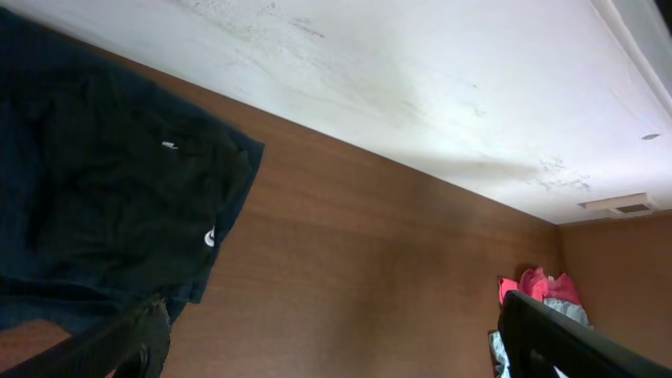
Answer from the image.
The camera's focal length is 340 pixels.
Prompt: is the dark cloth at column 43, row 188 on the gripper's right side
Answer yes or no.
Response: no

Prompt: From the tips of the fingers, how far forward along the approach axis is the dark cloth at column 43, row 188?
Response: 7.0in

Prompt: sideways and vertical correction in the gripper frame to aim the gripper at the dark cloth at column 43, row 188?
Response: 9.5in to the left, then 1.9in down

